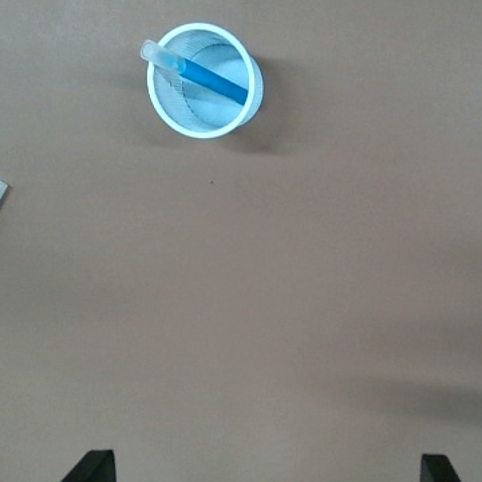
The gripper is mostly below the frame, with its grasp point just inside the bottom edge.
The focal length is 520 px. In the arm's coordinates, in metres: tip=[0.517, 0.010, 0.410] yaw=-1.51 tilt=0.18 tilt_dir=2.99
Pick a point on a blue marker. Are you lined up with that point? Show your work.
Blue marker: pixel (200, 75)
Going straight down, the gripper lands at: (307, 224)
Error right in the picture: about -0.089 m
Error up in the picture: about 0.144 m
Picture right, in the arm's axes = (cos(yaw), sin(yaw)) = (cos(-1.51), sin(-1.51)) = (0.061, -0.998)
Picture up, in the arm's axes = (-sin(yaw), cos(yaw)) = (0.998, 0.061)
Move = error right * picture right + error up * picture up = -0.089 * (0.061, -0.998) + 0.144 * (0.998, 0.061) = (0.138, 0.098) m
Goal = tip + move = (0.517, 0.010) + (0.138, 0.098) = (0.655, 0.108) m
Length of the move = sqrt(0.138^2 + 0.098^2) = 0.169 m
Lined up (within 0.02 m)? 0.169 >= 0.02, so no
